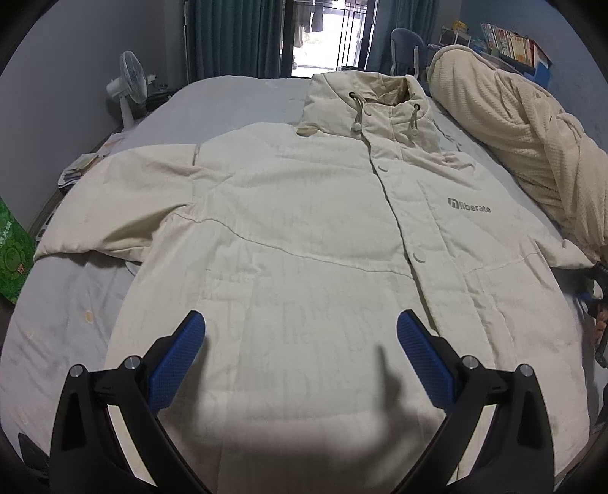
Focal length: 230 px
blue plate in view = No.
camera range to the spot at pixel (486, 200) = 0.282 m.
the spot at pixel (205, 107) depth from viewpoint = 0.463 m.
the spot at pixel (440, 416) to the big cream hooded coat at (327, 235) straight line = 0.170 m.
